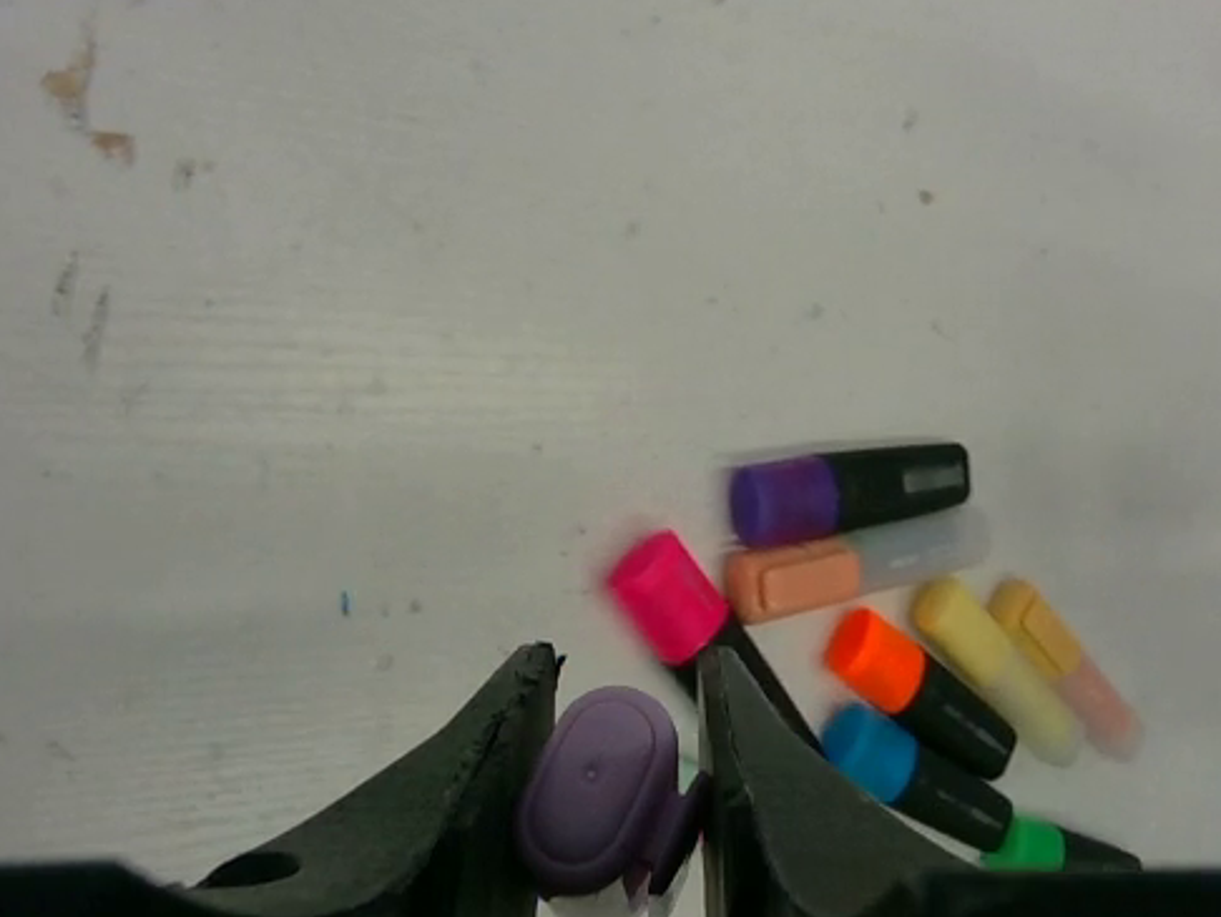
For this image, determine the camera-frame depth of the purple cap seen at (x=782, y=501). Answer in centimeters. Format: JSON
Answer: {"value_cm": 30.7}
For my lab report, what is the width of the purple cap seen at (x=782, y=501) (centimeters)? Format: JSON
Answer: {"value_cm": 3.5}
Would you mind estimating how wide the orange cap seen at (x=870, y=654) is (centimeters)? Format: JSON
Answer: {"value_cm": 3.7}
